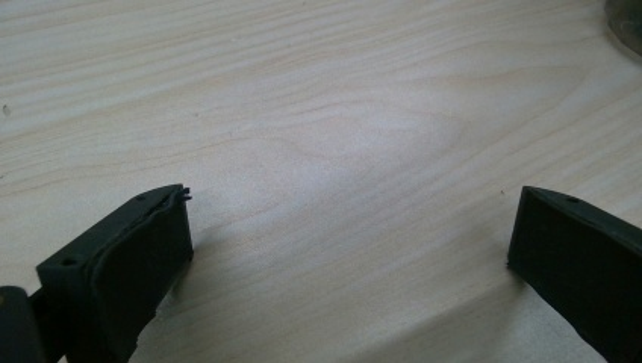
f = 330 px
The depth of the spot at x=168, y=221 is 0.07 meters.
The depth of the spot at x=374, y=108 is 0.12 meters.
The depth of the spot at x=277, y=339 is 0.08 meters.
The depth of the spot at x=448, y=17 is 0.14 meters.
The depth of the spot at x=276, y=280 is 0.09 meters.
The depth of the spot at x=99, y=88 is 0.12 meters.
